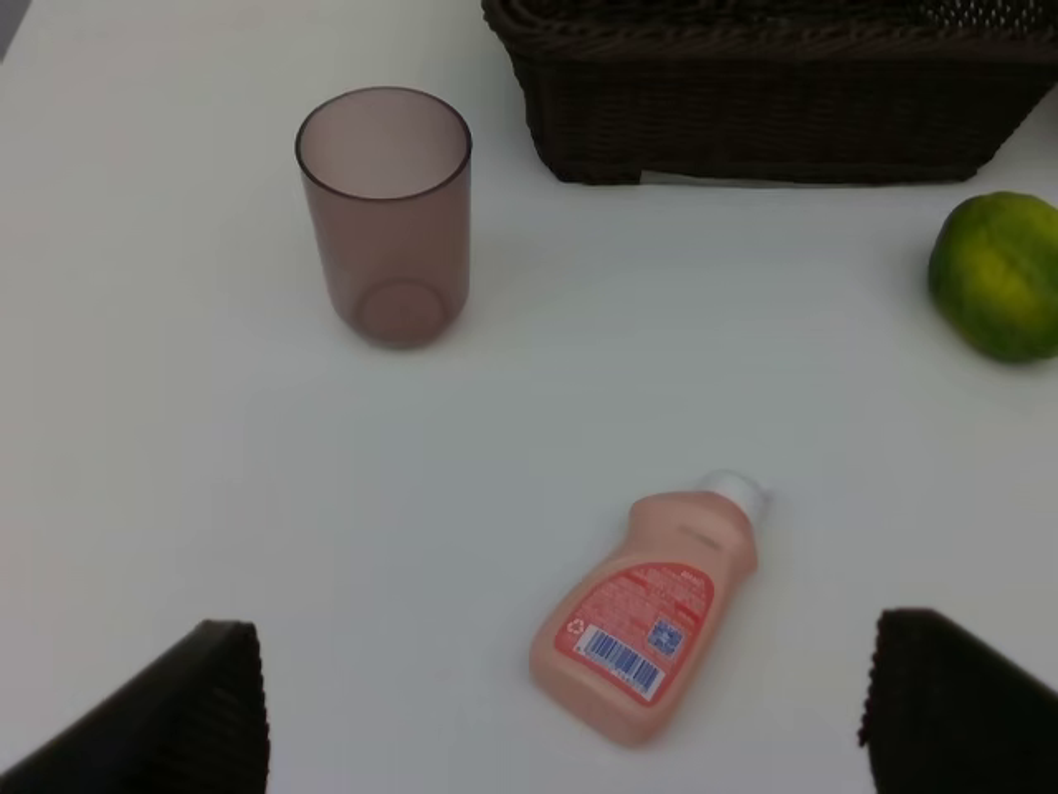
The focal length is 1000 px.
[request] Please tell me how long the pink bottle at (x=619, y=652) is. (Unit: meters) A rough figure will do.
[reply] around 0.11 m
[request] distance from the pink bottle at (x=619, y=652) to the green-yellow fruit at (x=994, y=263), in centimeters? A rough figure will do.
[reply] around 25 cm
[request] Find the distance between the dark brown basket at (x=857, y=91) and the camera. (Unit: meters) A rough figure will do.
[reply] around 0.47 m
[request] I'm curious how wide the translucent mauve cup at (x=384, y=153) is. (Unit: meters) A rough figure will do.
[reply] around 0.06 m
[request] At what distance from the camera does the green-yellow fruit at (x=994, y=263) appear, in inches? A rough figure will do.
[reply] around 18 in
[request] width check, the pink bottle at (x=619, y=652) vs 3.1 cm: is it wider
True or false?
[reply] true
